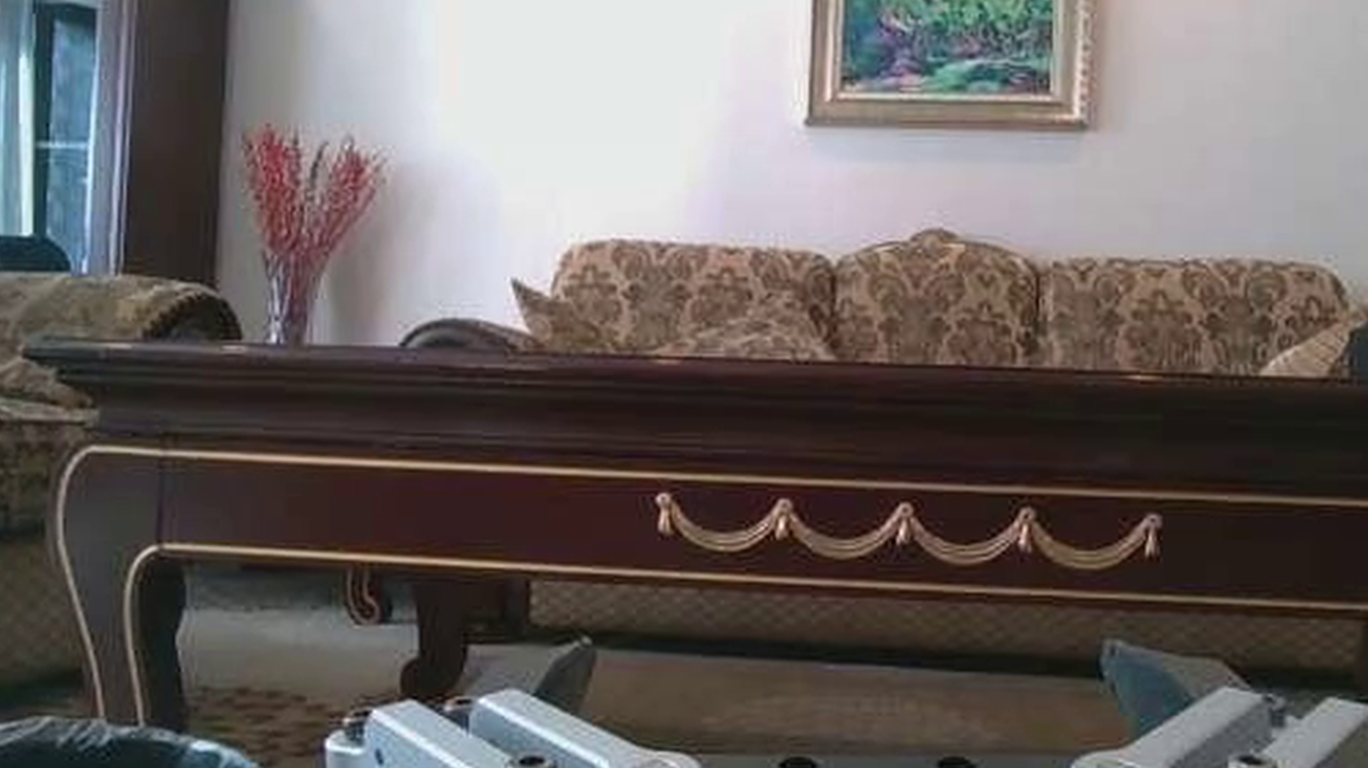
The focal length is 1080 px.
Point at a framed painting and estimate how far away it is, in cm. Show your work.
Pixel: (949, 4)
Opposite edges: (815, 10), (1089, 15)
Span in pixels = sqrt((1089 - 815)^2 + (15 - 10)^2) = 274 px
Actual span ≈ 77.7 cm
Depth = focal length * actual span / span in pixels = 1080 * 77.7 / 274 = 306.3 cm
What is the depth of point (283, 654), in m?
2.00
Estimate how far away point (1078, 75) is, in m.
3.02
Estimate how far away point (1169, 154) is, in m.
3.01
